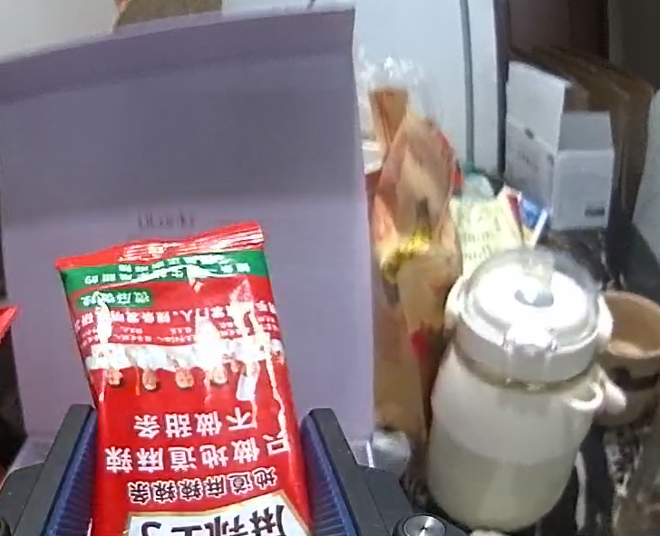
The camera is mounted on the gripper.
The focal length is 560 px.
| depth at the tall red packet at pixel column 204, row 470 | 4 in |
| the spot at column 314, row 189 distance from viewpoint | 12 in |
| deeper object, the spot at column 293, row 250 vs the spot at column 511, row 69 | the spot at column 511, row 69 |
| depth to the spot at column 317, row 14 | 10 in |
